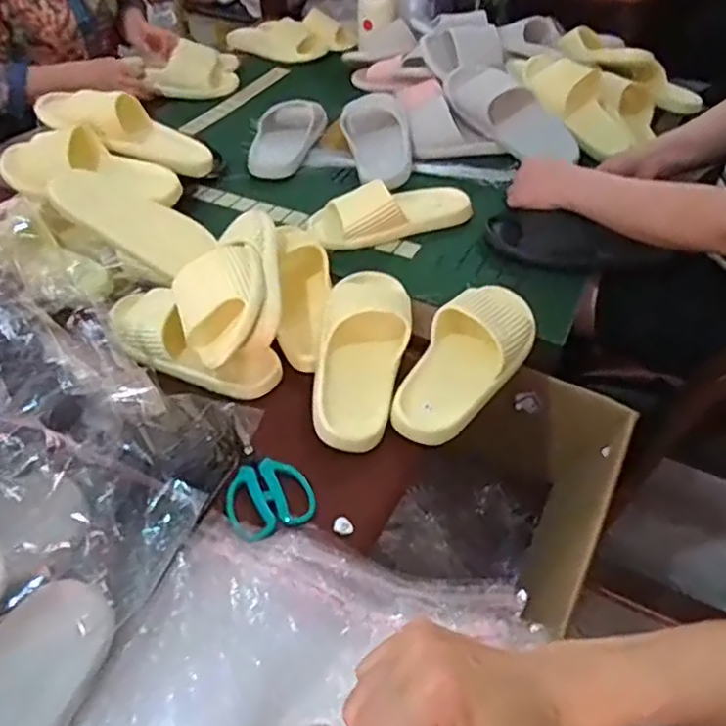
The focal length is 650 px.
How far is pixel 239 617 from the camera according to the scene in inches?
21.62

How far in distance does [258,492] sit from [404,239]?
0.473m

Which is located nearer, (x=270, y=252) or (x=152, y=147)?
(x=270, y=252)

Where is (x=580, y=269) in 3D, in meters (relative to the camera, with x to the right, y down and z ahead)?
(0.307, -0.132, 0.912)

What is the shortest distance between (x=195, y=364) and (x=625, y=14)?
1.269 meters

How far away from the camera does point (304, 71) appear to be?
1.559 m

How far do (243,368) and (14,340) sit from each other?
240mm

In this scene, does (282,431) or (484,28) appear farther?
(484,28)

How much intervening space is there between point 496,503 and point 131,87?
1.108 meters

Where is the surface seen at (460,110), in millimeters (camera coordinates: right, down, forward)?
(176, -457, 1168)

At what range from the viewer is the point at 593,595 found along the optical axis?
114.7cm

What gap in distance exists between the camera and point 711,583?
1.235 meters

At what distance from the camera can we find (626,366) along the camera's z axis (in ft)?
3.058

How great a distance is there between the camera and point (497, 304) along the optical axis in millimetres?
774

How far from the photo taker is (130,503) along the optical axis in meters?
0.592

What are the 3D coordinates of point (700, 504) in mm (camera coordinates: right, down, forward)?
(686, 288, 1314)

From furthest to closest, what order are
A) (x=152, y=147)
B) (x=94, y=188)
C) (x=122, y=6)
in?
(x=122, y=6) → (x=152, y=147) → (x=94, y=188)

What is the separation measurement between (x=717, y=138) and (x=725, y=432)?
0.419m

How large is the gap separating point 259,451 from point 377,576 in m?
0.189

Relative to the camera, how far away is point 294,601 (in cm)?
56.6

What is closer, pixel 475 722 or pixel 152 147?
pixel 475 722

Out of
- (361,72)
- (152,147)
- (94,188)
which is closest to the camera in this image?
(94,188)

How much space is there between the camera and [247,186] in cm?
116.1
